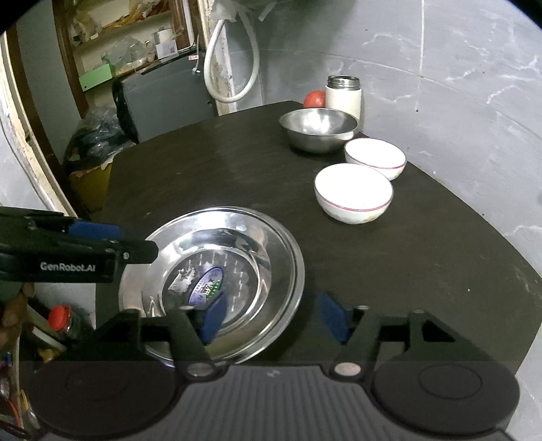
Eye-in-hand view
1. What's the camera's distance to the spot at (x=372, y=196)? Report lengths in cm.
The depth is 25.5 centimeters.
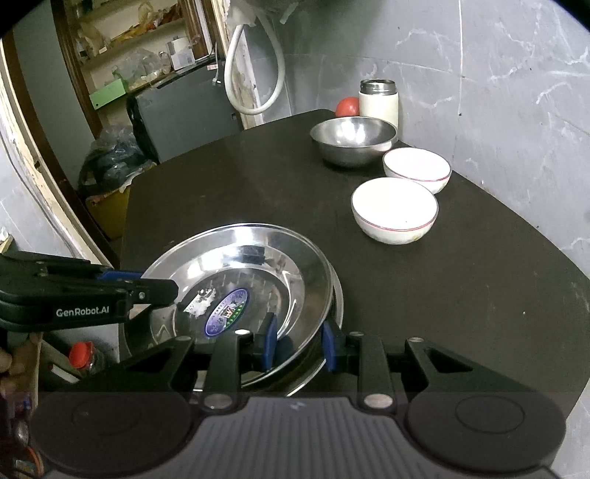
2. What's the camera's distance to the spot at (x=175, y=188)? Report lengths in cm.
The depth is 43.2 centimeters.
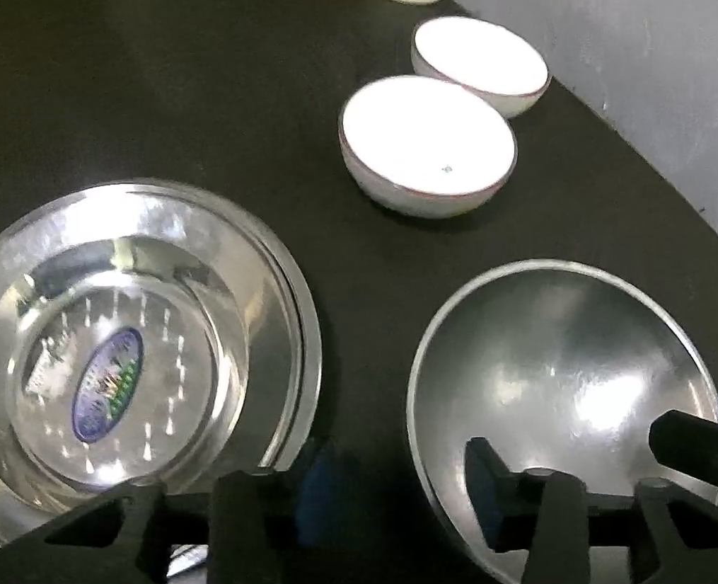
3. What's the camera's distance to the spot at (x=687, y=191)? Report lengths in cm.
The depth is 31.6 centimeters.
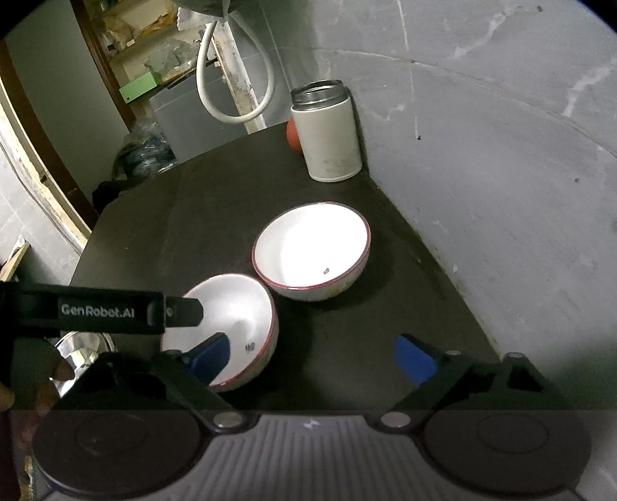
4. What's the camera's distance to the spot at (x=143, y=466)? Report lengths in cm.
The depth is 3.5 centimeters.
